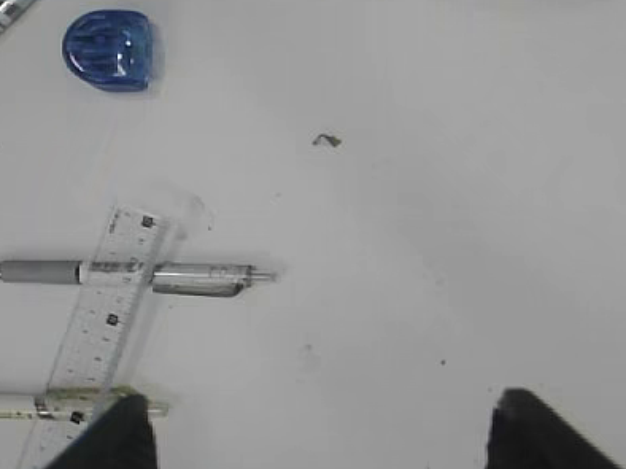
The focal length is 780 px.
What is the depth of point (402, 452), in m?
0.374
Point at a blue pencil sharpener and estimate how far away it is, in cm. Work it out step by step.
Position in the image: (108, 51)
Edge pixels: (62, 50), (153, 50)
Span in the image = 153 - 62 = 91 px
Real span ~ 4.2 cm
Depth = focal length * real span / span in the image = 780 * 4.2 / 91 = 36.0 cm
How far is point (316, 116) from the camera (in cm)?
38.1
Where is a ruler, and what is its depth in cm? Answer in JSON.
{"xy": [116, 313], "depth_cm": 37.7}
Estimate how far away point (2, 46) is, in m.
0.398
